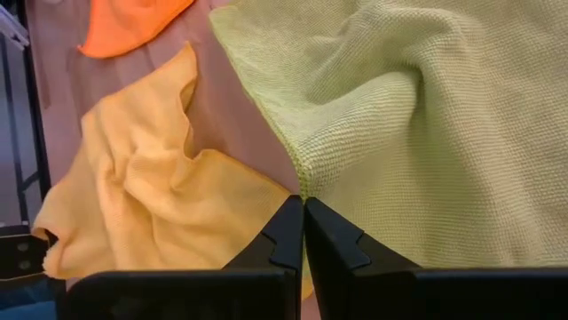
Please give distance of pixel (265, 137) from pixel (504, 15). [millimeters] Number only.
168
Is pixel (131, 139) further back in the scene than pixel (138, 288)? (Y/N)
Y
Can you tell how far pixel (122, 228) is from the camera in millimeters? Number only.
236
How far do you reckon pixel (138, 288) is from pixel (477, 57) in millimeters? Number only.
198
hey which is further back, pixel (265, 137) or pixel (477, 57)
pixel (265, 137)
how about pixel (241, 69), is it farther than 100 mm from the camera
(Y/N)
Y
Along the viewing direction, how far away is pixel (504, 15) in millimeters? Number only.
166
